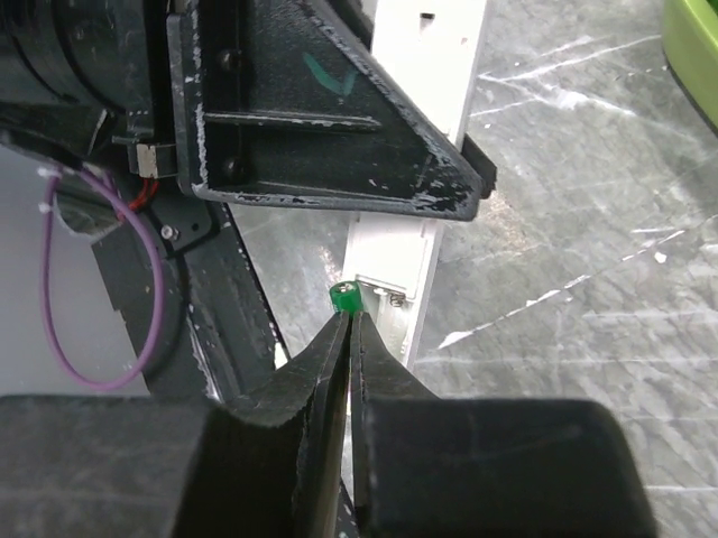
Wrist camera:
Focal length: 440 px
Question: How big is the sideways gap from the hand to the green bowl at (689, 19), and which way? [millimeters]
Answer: right 169

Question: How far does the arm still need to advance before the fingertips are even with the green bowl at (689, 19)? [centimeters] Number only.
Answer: 16.0

